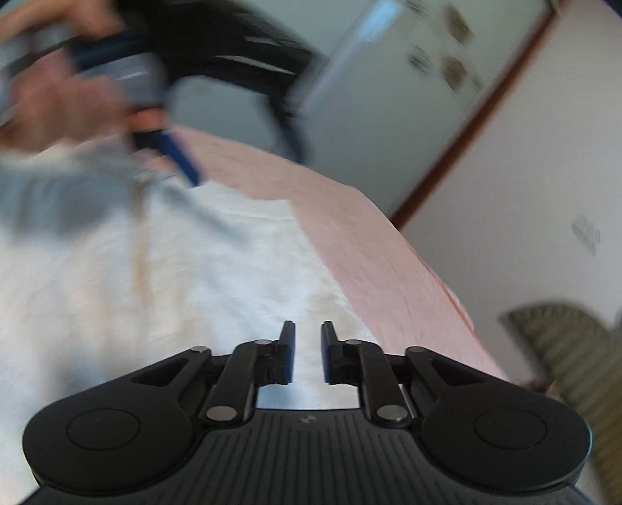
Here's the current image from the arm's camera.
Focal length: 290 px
Query: Does the pants at <187, 272> sit beyond the 48 centimeters mark from the camera?
A: Yes
B: No
Result: B: No
Query: Does point <350, 354> sit beyond the 7 centimeters mark from the camera?
A: No
B: Yes
Result: B: Yes
Query: Does point <443, 316> sit beyond the 22 centimeters mark from the camera?
A: No
B: Yes
Result: B: Yes
Query: Does the pale wardrobe door at <389, 96> sit beyond the 200 centimeters mark from the camera?
A: Yes
B: No
Result: B: No
Query: Does point <389, 110> sit beyond the 200 centimeters mark from the camera?
A: No
B: Yes
Result: A: No
